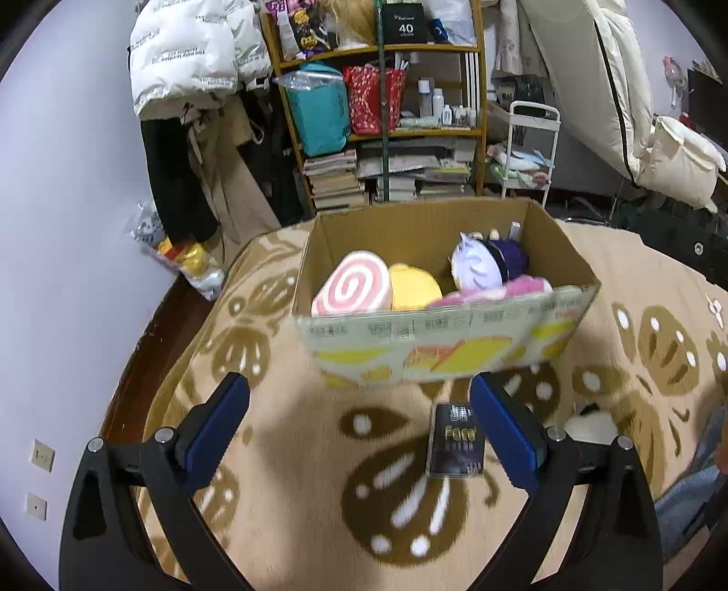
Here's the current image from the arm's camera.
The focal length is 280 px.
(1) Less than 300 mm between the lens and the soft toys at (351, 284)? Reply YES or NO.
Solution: YES.
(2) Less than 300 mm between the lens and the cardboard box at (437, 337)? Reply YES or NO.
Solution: YES.
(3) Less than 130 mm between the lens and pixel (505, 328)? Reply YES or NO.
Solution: NO.
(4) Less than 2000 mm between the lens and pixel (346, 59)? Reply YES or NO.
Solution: YES.
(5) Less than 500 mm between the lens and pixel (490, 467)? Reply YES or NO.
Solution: YES.
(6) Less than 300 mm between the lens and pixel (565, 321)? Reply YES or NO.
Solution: YES.
